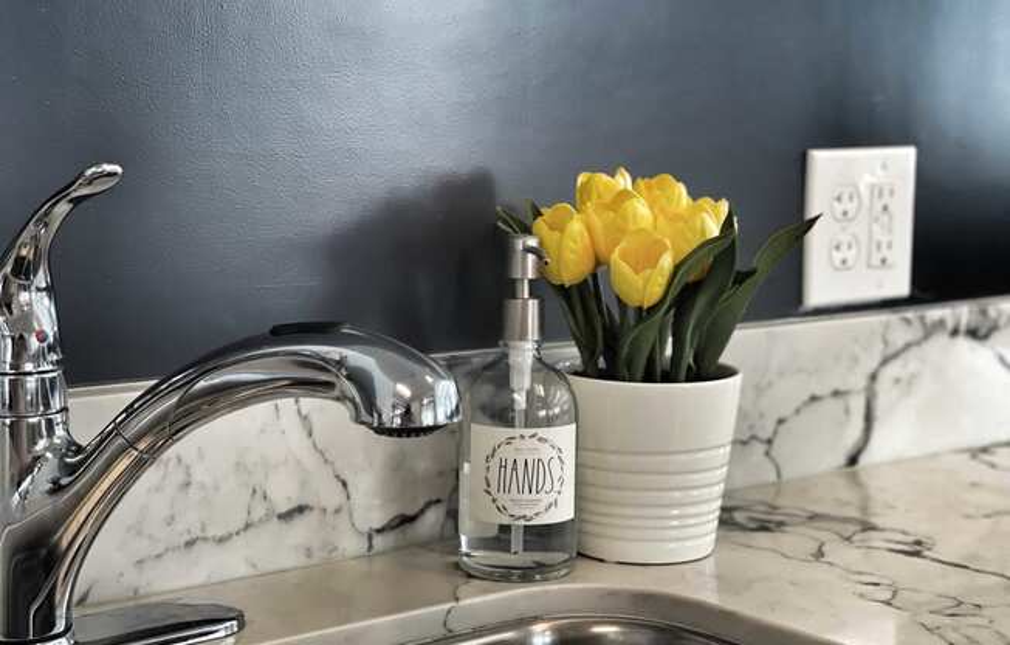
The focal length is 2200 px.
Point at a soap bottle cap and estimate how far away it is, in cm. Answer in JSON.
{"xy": [521, 289], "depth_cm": 131.2}
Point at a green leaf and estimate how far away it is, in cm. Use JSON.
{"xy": [702, 304], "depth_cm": 134.2}
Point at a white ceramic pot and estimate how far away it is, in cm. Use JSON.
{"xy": [652, 467], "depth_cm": 134.5}
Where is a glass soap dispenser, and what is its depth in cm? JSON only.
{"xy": [518, 447], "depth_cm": 130.6}
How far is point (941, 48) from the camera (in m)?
1.670
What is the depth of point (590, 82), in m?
1.456
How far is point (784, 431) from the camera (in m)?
1.581
